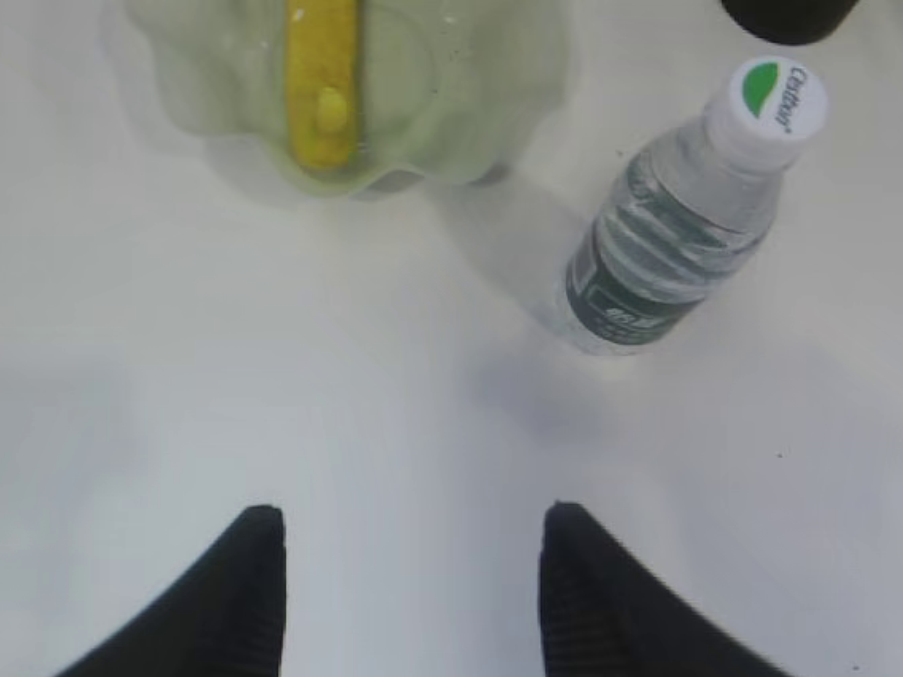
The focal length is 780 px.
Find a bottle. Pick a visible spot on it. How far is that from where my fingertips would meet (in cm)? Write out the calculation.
Where the fingertips would meet: at (415, 561), depth ~ 12.0 cm
Bottle: at (690, 207), depth ~ 27.7 cm
Ahead = object depth - fingertip depth = 27.7 - 12.0 = 15.7 cm
Right of the fingertips ~ 10.0 cm
Down from the fingertips ~ -8.4 cm
Distance = sqrt(ahead**2 + right**2 + down**2) = sqrt(15.7**2 + 10.0**2 + (-8.4)**2) = 20.4 cm
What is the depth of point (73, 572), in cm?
35.5
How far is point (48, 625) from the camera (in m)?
0.347
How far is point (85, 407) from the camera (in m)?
0.378
